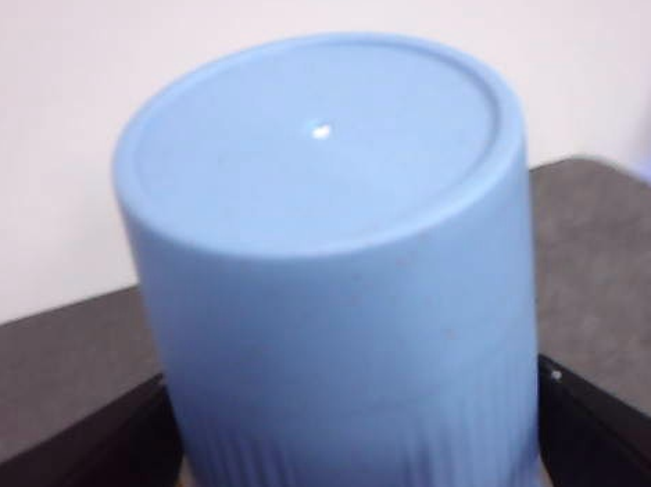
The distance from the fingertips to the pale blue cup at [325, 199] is 6.4 cm.
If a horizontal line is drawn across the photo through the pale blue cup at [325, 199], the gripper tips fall below it.
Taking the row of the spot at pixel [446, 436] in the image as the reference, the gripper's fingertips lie above it.
